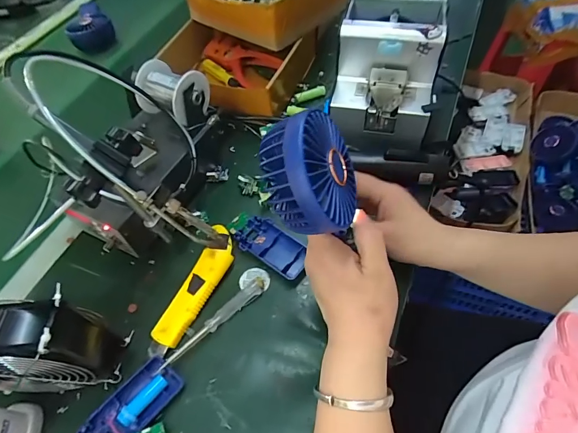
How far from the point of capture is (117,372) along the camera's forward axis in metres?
0.375

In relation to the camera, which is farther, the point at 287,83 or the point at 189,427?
the point at 287,83

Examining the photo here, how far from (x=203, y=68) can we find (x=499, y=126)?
727 millimetres

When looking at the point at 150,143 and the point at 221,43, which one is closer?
the point at 150,143

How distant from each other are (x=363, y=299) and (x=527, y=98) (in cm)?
92.8

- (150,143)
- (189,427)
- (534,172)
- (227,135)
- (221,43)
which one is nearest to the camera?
(189,427)

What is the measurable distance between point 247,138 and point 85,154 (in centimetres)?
30.2

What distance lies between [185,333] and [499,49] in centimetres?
145.8

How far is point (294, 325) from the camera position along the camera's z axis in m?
0.393

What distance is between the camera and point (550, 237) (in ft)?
1.295

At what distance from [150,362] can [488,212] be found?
69.6cm

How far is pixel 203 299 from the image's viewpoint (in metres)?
0.403

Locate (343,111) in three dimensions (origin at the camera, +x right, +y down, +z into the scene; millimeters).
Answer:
(69, -133, 473)

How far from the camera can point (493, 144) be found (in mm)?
903

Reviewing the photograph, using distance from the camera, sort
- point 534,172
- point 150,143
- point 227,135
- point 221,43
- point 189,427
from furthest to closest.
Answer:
point 534,172
point 221,43
point 227,135
point 150,143
point 189,427

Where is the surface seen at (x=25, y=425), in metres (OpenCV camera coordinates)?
(-0.243, 0.193, 0.343)

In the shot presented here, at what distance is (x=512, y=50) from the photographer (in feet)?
4.497

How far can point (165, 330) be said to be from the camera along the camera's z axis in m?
0.386

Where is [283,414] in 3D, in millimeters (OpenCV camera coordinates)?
(-5, 183, 345)

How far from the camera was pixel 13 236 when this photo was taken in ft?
1.978

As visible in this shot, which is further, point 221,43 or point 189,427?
point 221,43

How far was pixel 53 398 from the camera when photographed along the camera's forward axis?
370mm

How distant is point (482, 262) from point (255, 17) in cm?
44.0
